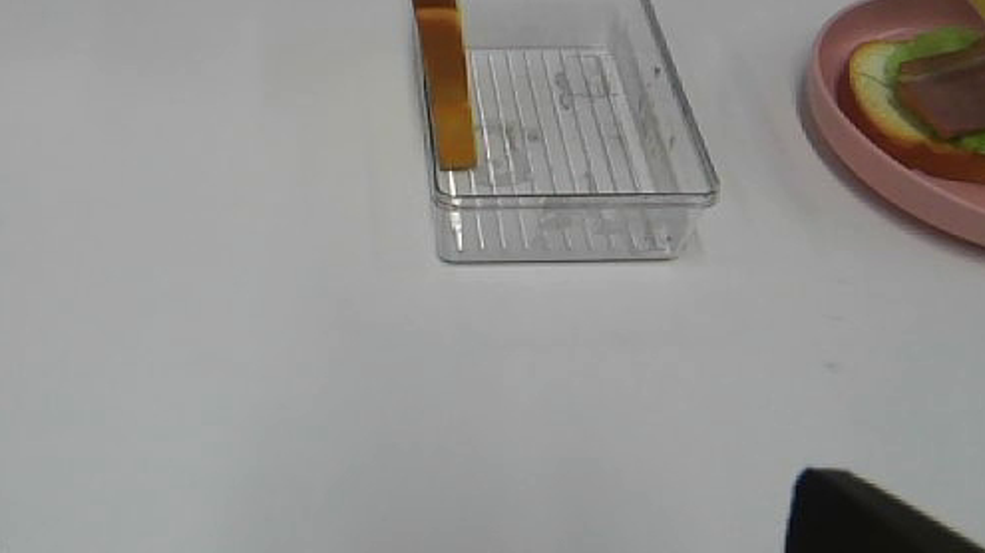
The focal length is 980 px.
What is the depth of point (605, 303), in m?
0.470
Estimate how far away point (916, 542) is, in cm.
9.8
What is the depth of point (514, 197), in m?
0.447
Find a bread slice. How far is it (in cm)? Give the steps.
Pixel: (890, 126)
Edges: (849, 58), (979, 182)
Size in pixels = √((979 - 849)² + (182 - 58)²) = 180 px
Physical size ≈ 9.8 cm
Depth = focal length · physical size / size in pixels = 980 · 9.8 / 180 = 53.4 cm
